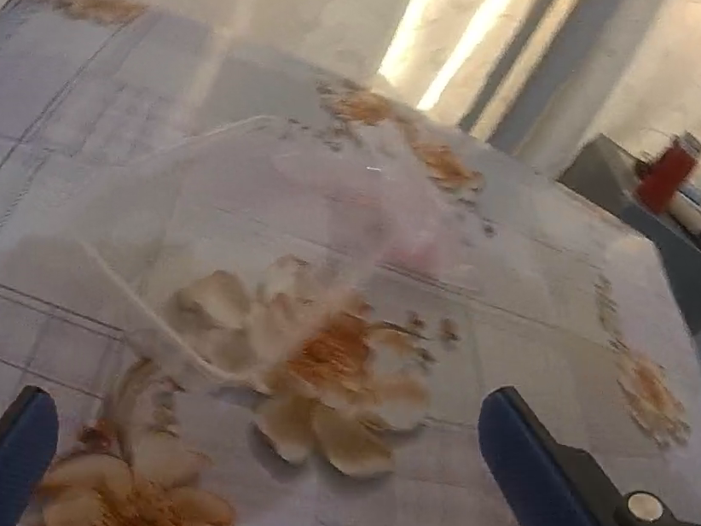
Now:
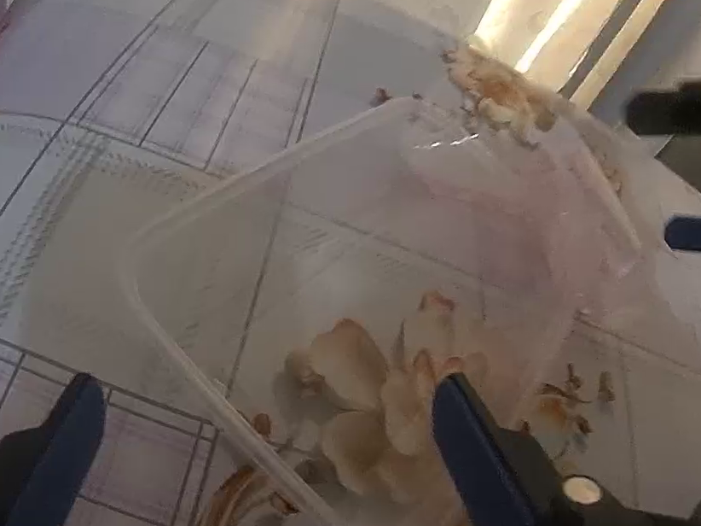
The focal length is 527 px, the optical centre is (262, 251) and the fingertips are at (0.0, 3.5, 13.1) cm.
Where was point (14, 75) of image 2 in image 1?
out of view
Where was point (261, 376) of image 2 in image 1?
[157, 303]
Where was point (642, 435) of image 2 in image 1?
[491, 370]
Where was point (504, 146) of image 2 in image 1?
[365, 155]
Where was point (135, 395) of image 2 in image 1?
[68, 311]
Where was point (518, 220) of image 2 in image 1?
[367, 208]
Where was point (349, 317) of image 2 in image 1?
[222, 268]
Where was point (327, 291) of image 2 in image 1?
[207, 251]
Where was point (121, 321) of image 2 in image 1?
[63, 261]
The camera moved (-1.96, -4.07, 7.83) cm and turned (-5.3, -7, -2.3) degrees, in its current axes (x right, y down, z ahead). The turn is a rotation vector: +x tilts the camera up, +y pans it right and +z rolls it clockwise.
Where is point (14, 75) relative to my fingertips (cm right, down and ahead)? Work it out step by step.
Match in image 1: out of view, so can't triangulate
Depth by eye ≈ 22.4 cm
Right of the camera ≈ -12.0 cm
Down from the camera ≈ -8.5 cm
From the fingertips = (right, down, depth) − fingertips = (-12.0, -8.5, 22.4) − (0.0, 3.5, 13.1) = (-12.0, -12.0, 9.3) cm
If I closed now, would that point be between the fingertips? no
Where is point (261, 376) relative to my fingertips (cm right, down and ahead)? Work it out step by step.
Match in image 1: (157, 303)
Lens distortion: small
Without the rotation = (157, 303) rotated by (5.3, 7, 2.3) degrees = (222, 251)
Parallax in y = 251 − 376 = -125 px
Pixels from centre = 251 − 251 = 0 px
Depth = (focal length × move down − pixels from centre × move ahead) ÷ parallax = (527 × (-4.07) − 0 × 7.83) ÷ (-125) = (-2144.89 − 0) ÷ (-125) = -2144.89 ÷ (-125) = 17.2 cm
Right of the camera = (x − centre x) × depth ÷ focal length = (261 − 262) × 17.2 ÷ 527 = 0.0 cm
Down from the camera = (y − centre y) × depth ÷ focal length = (376 − 251) × 17.2 ÷ 527 = 4.1 cm
From the fingertips = (right, down, depth) − fingertips = (0.0, 4.1, 17.2) − (0.0, 3.5, 13.1) = (0.0, 0.6, 4.1) cm
If I closed now, would that point be between the fingertips? no
